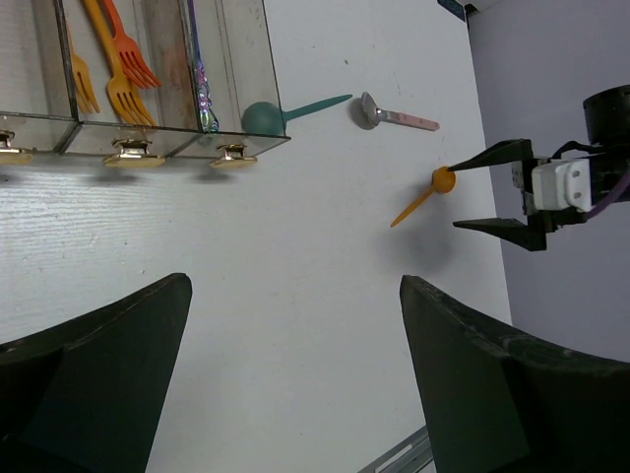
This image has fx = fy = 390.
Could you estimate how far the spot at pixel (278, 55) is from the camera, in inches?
16.2 in from the camera.
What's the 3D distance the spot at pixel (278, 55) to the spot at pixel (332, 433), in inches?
Just about 15.9 in.
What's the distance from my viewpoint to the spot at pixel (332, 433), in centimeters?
The depth is 40.4 cm.
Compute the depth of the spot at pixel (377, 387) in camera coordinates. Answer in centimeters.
That's 45.8 cm.
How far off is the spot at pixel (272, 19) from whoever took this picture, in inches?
It's 16.2 in away.
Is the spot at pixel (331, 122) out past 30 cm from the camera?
Yes
